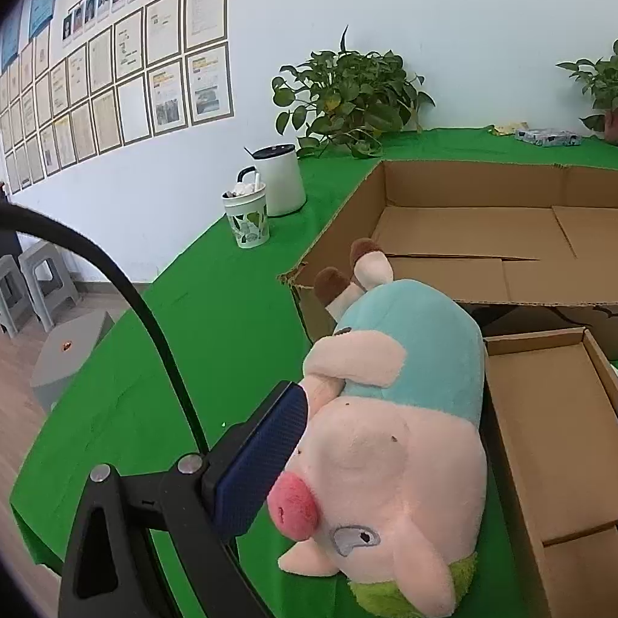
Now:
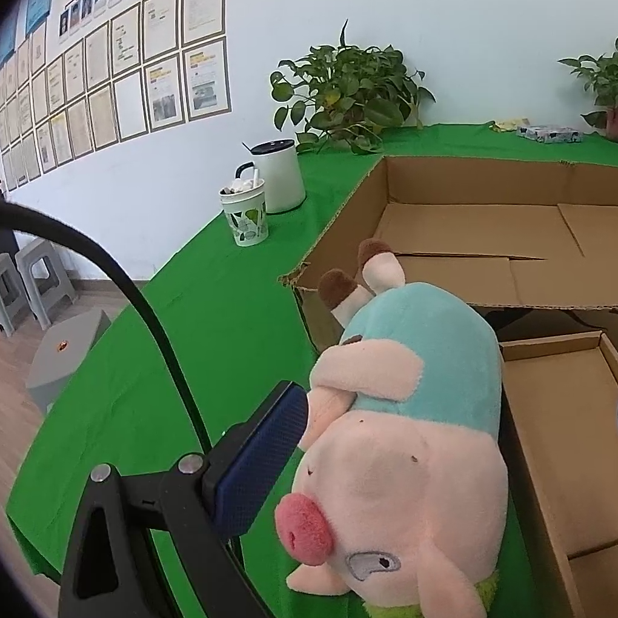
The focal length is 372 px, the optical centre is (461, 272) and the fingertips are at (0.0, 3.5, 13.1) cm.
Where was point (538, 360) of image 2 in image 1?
[521, 355]
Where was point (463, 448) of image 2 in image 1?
[443, 431]
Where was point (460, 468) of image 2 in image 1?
[439, 449]
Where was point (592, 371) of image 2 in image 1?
[575, 365]
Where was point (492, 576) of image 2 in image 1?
[470, 557]
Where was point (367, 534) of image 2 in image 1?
[349, 508]
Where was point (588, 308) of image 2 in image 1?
[572, 305]
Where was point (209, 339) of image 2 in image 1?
[210, 337]
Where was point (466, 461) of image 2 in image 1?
[445, 444]
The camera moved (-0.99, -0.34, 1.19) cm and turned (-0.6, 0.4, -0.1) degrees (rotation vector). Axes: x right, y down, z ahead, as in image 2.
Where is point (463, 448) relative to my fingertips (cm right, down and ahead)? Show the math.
Same point in image 1: (443, 431)
Lens distortion: too large to triangulate
Depth by eye ≈ 13.1 cm
Right of the camera ≈ 0.1 cm
Down from the camera ≈ 6.7 cm
Offset = (right, down, depth) − fingertips = (0.1, 6.7, 13.1) − (0.0, 3.5, 13.1) = (0.1, 3.2, 0.0) cm
Would closing now pinch that exact spot? no
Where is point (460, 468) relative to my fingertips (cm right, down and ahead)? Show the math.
Same point in image 1: (439, 449)
Lens distortion: too large to triangulate
Depth by eye ≈ 12.5 cm
Right of the camera ≈ 0.0 cm
Down from the camera ≈ 7.3 cm
Offset = (right, down, depth) − fingertips = (0.0, 7.3, 12.5) − (0.0, 3.5, 13.1) = (0.0, 3.8, -0.6) cm
Would closing now pinch that exact spot? no
